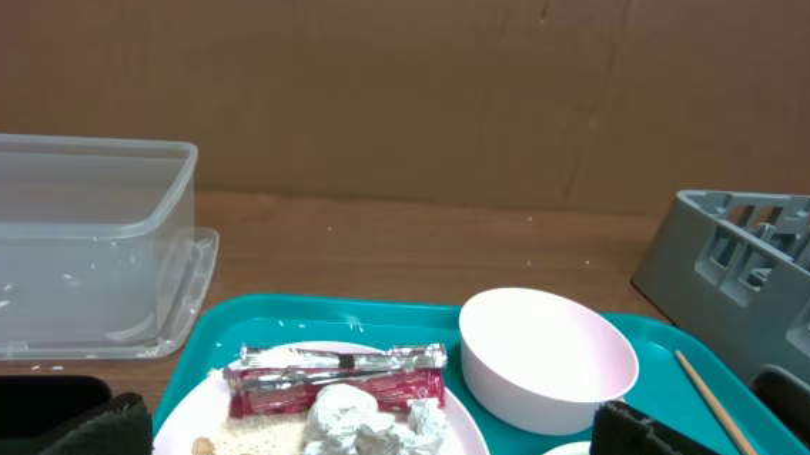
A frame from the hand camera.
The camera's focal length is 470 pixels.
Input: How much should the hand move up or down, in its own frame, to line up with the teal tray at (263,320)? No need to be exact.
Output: It's 6 inches down.
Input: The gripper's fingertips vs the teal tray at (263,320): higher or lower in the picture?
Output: In the picture, the gripper's fingertips appear lower than the teal tray at (263,320).
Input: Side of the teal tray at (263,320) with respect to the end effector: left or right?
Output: I'm going with left.
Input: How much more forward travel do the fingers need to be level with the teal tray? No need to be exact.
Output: Close to 10 inches.
